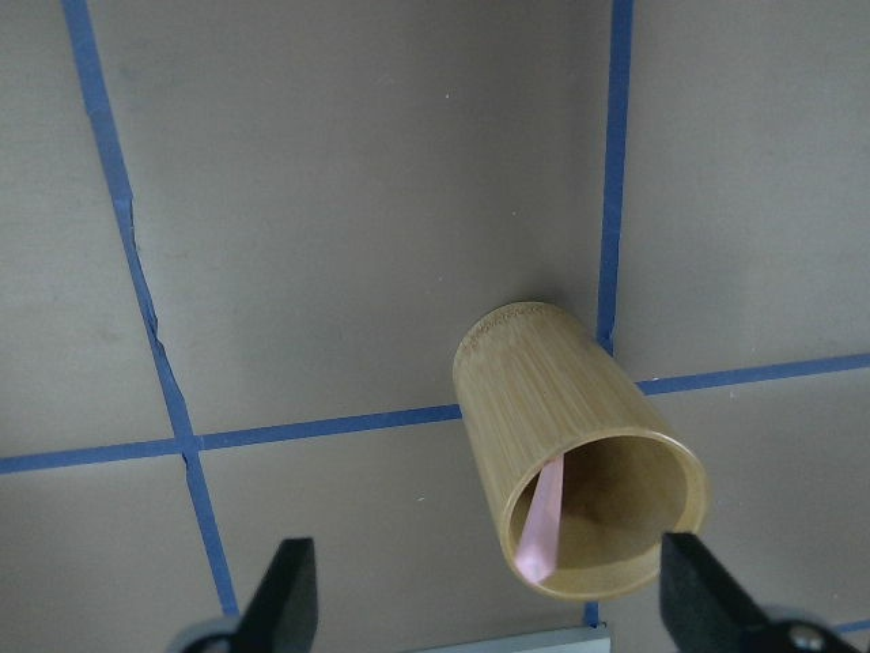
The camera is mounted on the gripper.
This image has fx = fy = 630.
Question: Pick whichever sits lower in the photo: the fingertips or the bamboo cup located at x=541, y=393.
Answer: The fingertips are lower in the photo.

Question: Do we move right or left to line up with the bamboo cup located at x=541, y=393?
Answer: right

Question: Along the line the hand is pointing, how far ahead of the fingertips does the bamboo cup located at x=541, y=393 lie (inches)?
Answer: About 4.0 in along the axis.

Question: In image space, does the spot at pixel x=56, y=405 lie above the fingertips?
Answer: Yes.

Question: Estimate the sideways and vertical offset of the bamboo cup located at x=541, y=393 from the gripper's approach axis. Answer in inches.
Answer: Shift 1.2 in right and 0.9 in up.

